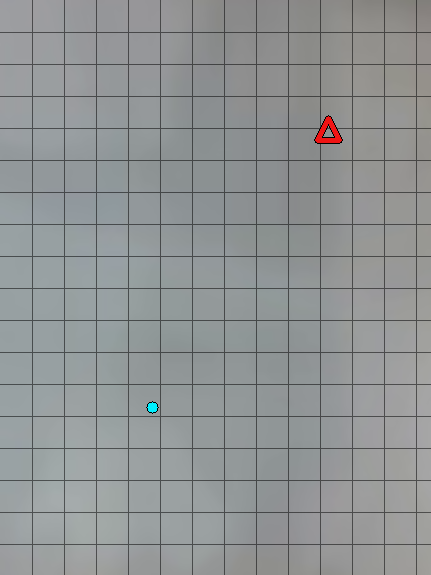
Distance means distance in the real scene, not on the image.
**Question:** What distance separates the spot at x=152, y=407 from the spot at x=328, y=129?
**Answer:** Roughly 7.3 cm.

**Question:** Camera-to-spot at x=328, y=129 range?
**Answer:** Estimated at 22.9 cm.

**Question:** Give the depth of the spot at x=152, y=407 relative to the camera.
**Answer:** It's 20.5 cm away.

